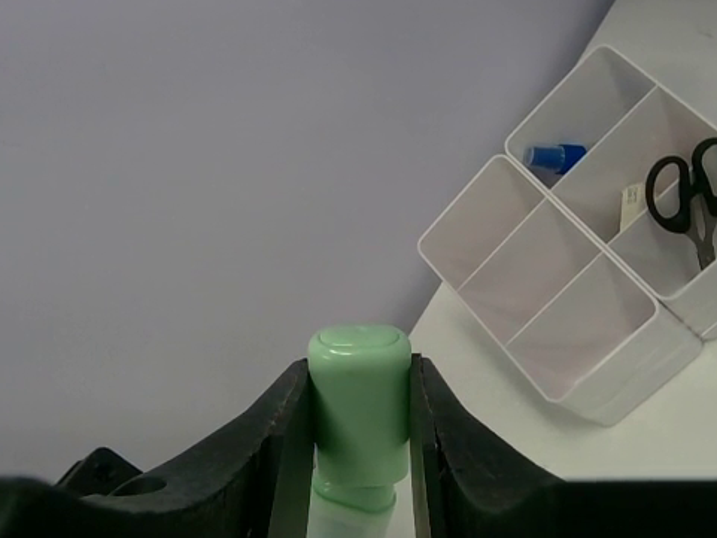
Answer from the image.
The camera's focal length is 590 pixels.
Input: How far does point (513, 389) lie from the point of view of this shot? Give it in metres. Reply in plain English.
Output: Relative to the camera, point (513, 389) sits at a depth of 0.489 m.
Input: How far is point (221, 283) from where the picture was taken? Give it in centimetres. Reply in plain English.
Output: Point (221, 283) sits 54.8 cm from the camera.
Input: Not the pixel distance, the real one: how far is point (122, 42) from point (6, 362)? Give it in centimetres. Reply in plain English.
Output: Measured point to point, point (122, 42) and point (6, 362) are 27.4 cm apart.
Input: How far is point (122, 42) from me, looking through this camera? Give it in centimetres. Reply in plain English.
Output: Point (122, 42) has a depth from the camera of 45.3 cm.
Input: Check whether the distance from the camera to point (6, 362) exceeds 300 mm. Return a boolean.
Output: true
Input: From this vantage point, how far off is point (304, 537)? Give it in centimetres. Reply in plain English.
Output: Point (304, 537) sits 11.2 cm from the camera.
